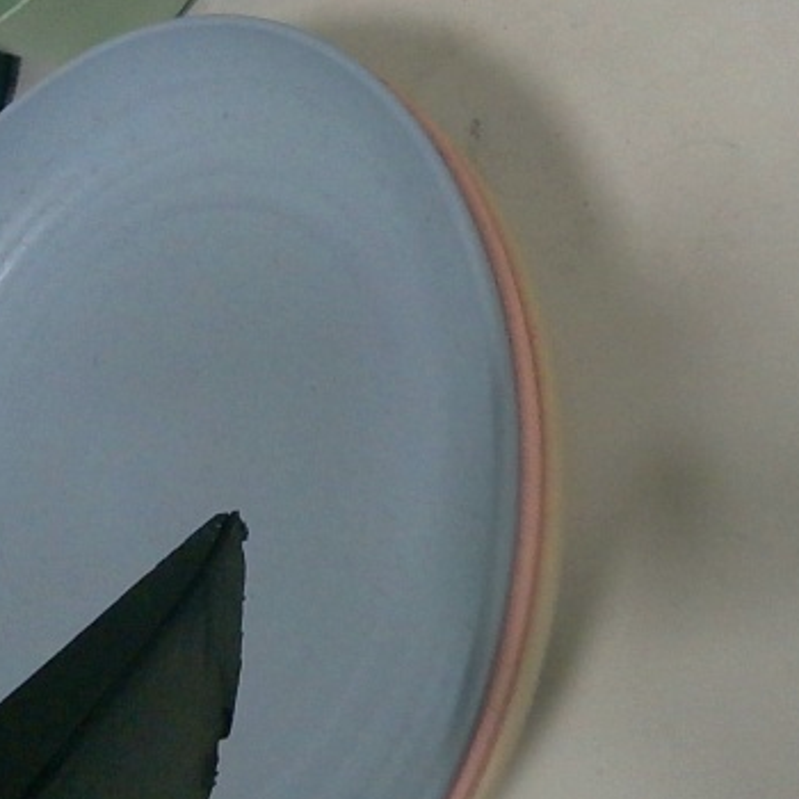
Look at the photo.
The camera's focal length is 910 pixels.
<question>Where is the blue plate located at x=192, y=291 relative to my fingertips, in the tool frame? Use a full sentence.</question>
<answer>The hand-frame displacement from the fingertips to the blue plate located at x=192, y=291 is 9.2 cm to the left, 4.6 cm down and 13.7 cm forward.</answer>
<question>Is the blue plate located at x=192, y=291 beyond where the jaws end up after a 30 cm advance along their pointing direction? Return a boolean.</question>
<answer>False</answer>
